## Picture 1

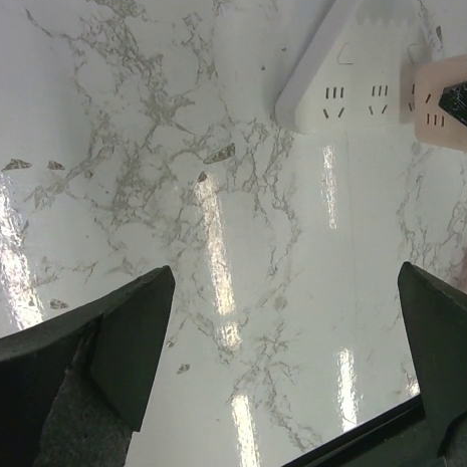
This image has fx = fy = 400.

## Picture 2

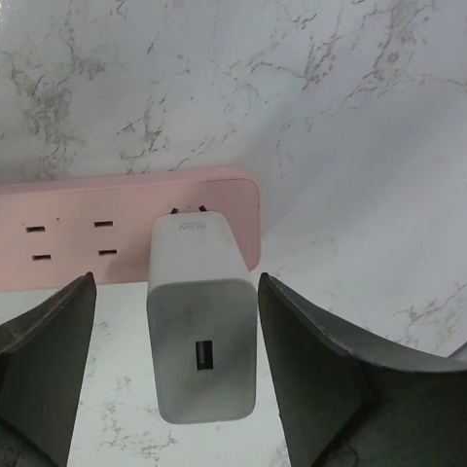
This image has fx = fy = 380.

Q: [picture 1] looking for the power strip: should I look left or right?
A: right
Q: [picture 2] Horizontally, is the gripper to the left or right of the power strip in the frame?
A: right
